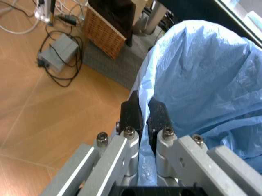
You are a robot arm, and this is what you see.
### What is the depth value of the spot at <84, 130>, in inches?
32.7 inches

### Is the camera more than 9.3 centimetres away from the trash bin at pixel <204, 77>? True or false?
true

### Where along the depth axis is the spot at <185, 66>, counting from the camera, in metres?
0.166 metres

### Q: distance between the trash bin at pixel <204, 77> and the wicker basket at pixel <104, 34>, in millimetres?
906 millimetres

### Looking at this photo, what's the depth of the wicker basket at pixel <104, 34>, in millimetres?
972 millimetres

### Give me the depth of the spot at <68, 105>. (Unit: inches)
33.8 inches

